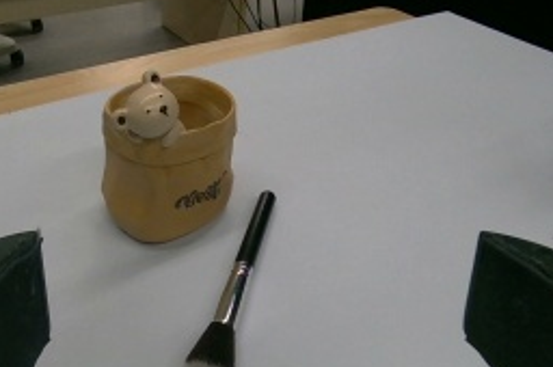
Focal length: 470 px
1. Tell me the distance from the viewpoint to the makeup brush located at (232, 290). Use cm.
about 25.8 cm
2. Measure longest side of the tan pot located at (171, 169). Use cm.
about 10.4 cm
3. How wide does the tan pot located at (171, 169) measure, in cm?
about 7.2 cm
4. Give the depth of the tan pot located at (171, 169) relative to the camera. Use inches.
about 10.2 in
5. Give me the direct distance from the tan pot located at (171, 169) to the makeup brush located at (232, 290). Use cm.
about 7.4 cm
